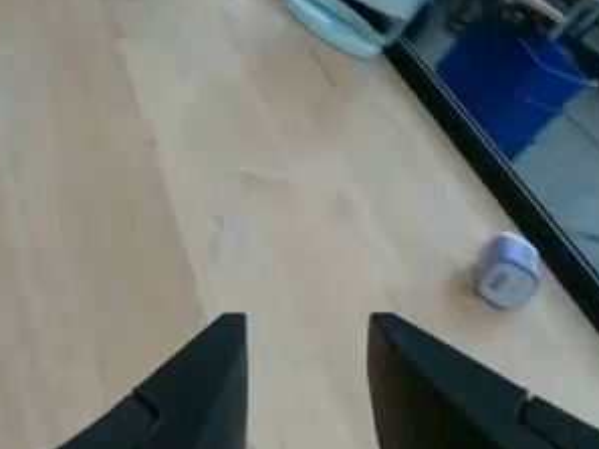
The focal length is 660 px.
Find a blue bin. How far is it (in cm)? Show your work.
Location: (511, 75)
Edge pixels: (463, 32), (550, 119)
Size in pixels = sqrt((550 - 463)^2 + (119 - 32)^2) = 123 px
Physical size ≈ 59.0 cm
Depth = focal length * physical size / size in pixels = 660 * 59.0 / 123 = 316.6 cm
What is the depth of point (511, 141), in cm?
323.1
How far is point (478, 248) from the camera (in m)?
0.419
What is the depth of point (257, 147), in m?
0.362
